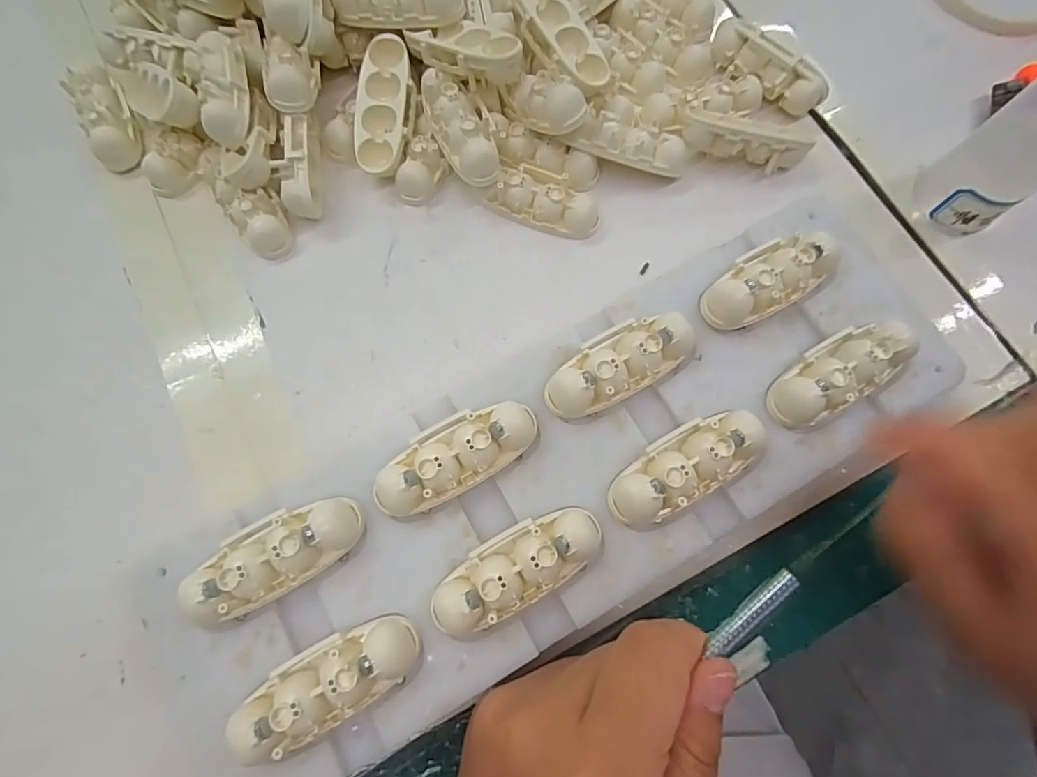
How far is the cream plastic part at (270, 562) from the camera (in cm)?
17.7
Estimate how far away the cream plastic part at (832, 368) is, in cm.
19.8
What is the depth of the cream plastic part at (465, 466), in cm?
18.7
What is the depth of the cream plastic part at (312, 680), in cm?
16.8
